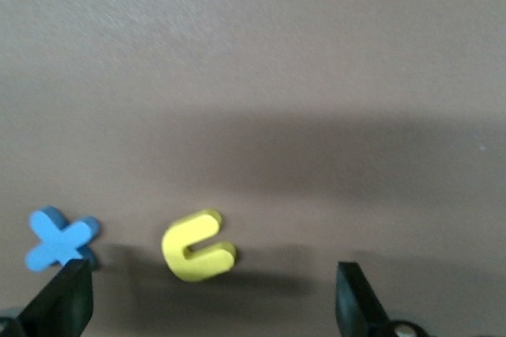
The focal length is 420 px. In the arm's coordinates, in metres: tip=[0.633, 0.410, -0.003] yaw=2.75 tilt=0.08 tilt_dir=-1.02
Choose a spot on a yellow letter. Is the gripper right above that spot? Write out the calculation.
Yellow letter: at (193, 266)
Spot straight below the gripper: (217, 271)
Gap right in the picture ≈ -0.009 m
Gap up in the picture ≈ 0.006 m
Picture right, in the arm's axes = (cos(yaw), sin(yaw)) = (cos(2.75), sin(2.75)) = (-0.924, 0.382)
Picture up, in the arm's axes = (-sin(yaw), cos(yaw)) = (-0.382, -0.924)
Move = gap right · picture right + gap up · picture up = -0.009 · (-0.924, 0.382) + 0.006 · (-0.382, -0.924) = (0.006, -0.009) m
Target = tip + move = (0.633, 0.410) + (0.006, -0.009) = (0.639, 0.401) m
Length of the move = √(0.006² + (-0.009)²) = 0.011 m
Lined up (within 0.02 m)? 0.011 < 0.02, so yes
